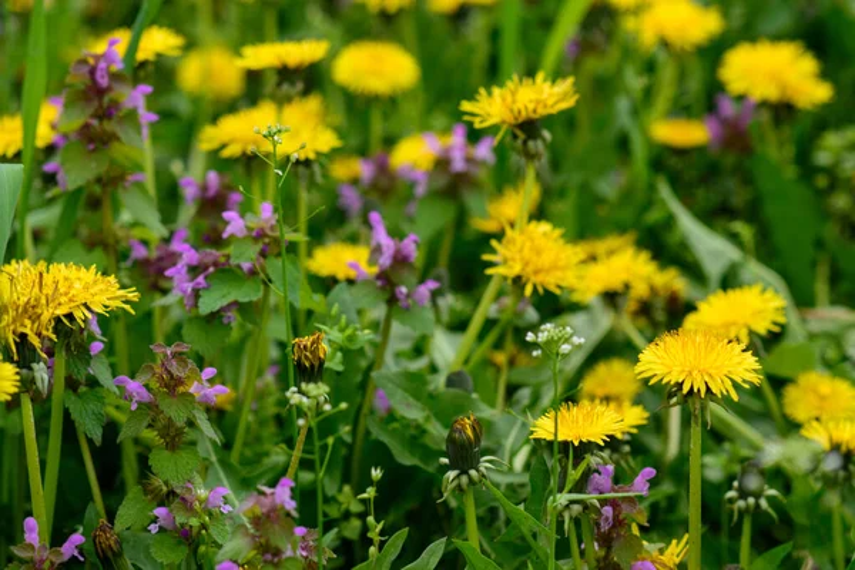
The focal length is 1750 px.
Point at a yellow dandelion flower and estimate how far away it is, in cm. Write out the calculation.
Pixel: (698, 364)
Endpoints: (639, 355), (758, 371)
Apparent span = sqrt((758 - 639)^2 + (371 - 355)^2) = 120 px
Real span: about 4.0 cm
Distance from the camera = focal length * real span / apparent span = 1750 * 4.0 / 120 = 58.3 cm
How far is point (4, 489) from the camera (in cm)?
70.5
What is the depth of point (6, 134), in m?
0.757
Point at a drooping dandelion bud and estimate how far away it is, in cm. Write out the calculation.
Pixel: (309, 358)
Endpoints: (308, 382), (312, 334)
Apparent span = sqrt((312 - 308)^2 + (382 - 334)^2) = 48 px
Real span: about 1.7 cm
Distance from the camera = focal length * real span / apparent span = 1750 * 1.7 / 48 = 62.0 cm
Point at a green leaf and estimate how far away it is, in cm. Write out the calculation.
Pixel: (228, 289)
Endpoints: (200, 298), (260, 280)
Apparent span = sqrt((260 - 200)^2 + (298 - 280)^2) = 63 px
Real span: about 2.3 cm
Distance from the camera = focal length * real span / apparent span = 1750 * 2.3 / 63 = 63.9 cm
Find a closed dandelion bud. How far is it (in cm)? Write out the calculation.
Pixel: (465, 443)
Endpoints: (462, 472), (470, 412)
Apparent span = sqrt((470 - 462)^2 + (472 - 412)^2) = 61 px
Real span: about 2.0 cm
Distance from the camera = focal length * real span / apparent span = 1750 * 2.0 / 61 = 57.4 cm
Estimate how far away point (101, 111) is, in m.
0.699
